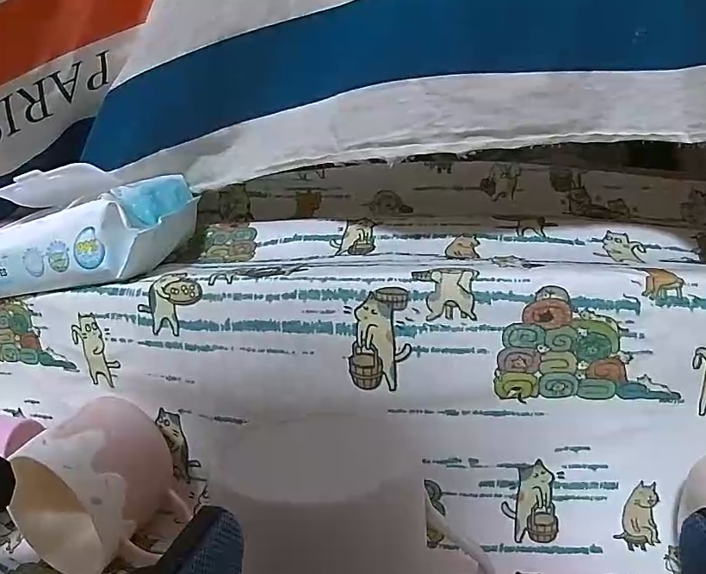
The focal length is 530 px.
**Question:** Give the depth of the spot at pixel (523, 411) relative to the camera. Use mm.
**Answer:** 270 millimetres

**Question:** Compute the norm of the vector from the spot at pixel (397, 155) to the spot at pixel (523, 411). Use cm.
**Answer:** 16.4 centimetres

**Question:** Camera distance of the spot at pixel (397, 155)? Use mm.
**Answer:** 306 millimetres

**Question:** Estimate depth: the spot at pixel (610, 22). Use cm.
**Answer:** 26.2 centimetres

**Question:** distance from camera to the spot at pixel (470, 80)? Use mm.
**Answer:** 282 millimetres

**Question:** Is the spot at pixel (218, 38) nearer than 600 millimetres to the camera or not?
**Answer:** Yes

